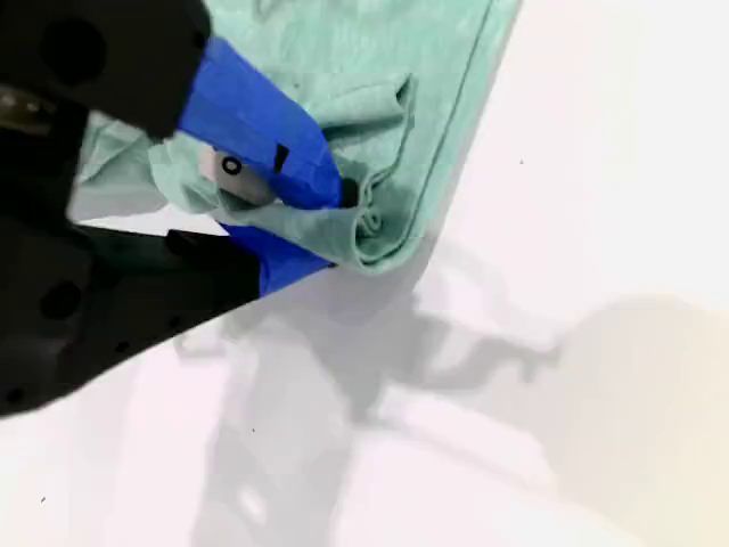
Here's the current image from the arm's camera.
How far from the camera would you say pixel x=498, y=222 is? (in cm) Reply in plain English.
The depth is 11.3 cm.
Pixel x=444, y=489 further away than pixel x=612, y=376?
Yes.
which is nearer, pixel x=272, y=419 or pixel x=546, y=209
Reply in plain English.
Pixel x=546, y=209, it seems.
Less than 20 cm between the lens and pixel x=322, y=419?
Yes.
